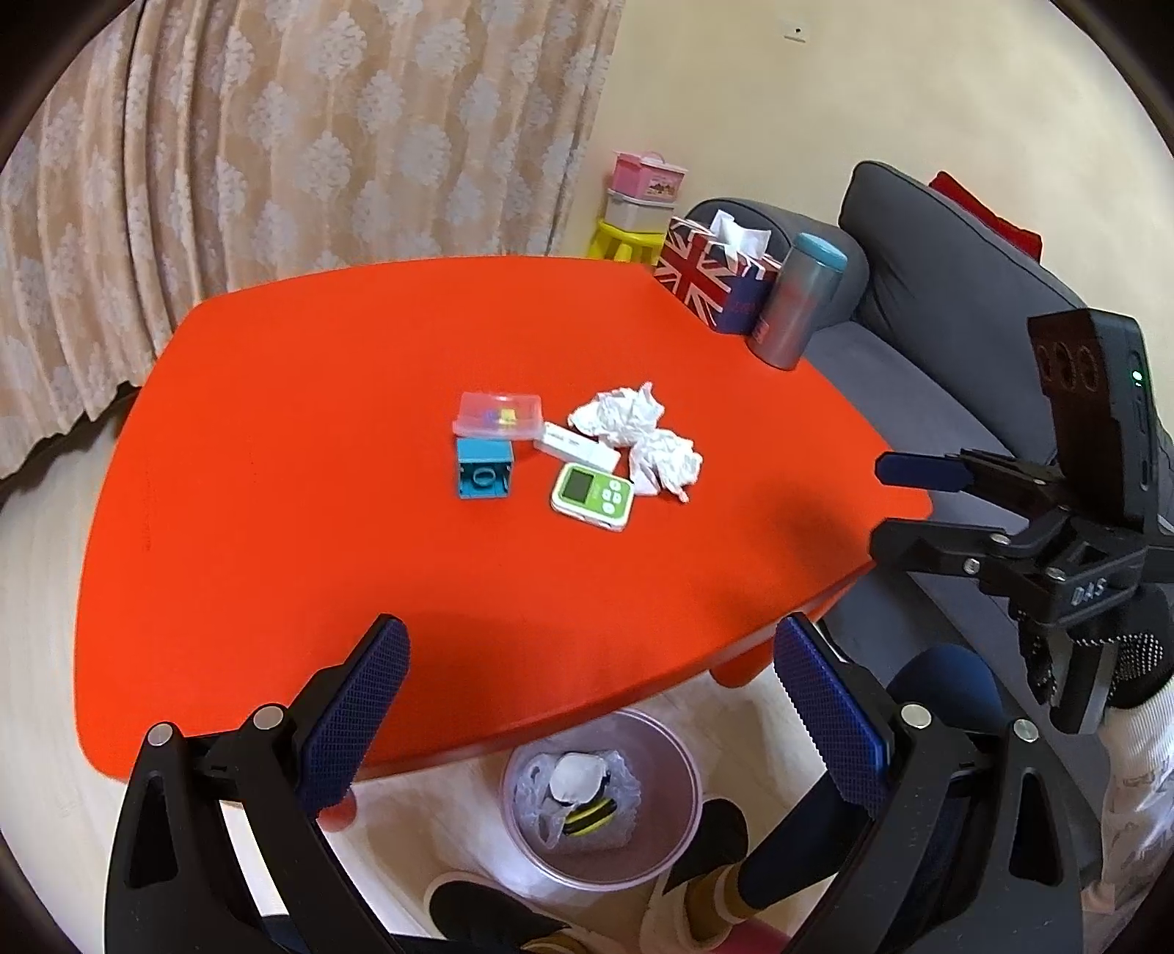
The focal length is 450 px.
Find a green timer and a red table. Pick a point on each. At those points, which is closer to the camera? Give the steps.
Green timer: pixel (593, 497), depth ≈ 27.5 cm
Red table: pixel (309, 514), depth ≈ 22.6 cm
Compare the depths: 22.6 < 27.5
Closer to the camera: red table
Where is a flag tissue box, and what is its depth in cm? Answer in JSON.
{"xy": [711, 283], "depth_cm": 48.4}
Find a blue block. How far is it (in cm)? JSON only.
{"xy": [481, 478], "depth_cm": 25.9}
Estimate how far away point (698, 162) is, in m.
1.30
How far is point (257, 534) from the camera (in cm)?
20.7
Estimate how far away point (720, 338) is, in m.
0.49
